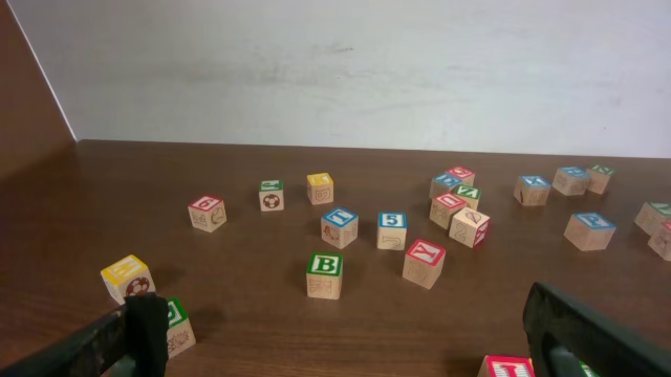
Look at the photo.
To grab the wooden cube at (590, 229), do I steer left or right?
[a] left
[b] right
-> b
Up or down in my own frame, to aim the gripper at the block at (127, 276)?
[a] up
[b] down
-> b
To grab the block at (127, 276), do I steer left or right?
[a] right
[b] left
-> b
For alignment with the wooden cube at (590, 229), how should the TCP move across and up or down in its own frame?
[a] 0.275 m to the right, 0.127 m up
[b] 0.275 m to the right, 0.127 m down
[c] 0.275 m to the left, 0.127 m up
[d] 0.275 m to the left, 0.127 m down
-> b
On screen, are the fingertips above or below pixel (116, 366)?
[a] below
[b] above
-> b
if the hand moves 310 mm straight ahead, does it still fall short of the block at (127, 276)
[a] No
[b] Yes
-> a
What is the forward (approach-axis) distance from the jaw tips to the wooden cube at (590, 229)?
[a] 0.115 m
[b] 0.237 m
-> b
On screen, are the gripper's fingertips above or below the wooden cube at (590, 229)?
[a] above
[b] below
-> b
